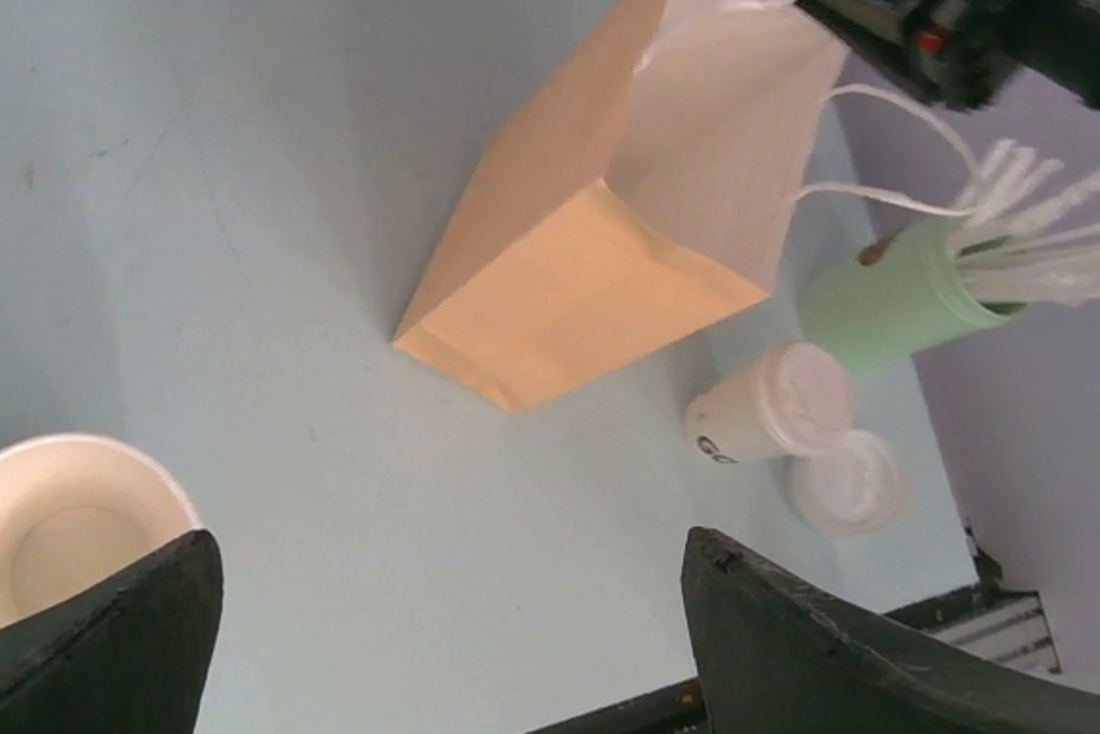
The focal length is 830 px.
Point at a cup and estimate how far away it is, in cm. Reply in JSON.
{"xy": [68, 504], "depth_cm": 35.6}
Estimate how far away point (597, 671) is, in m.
0.63
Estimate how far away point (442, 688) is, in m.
0.58
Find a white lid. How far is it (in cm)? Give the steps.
Pixel: (847, 485)
Edges: (801, 513), (897, 465)
Size in pixels = √((897 - 801)² + (513 - 465)²) = 107 px
Actual size ≈ 9.9 cm
Distance = focal length · actual size / size in pixels = 830 · 9.9 / 107 = 76.8 cm
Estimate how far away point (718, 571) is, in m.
0.13
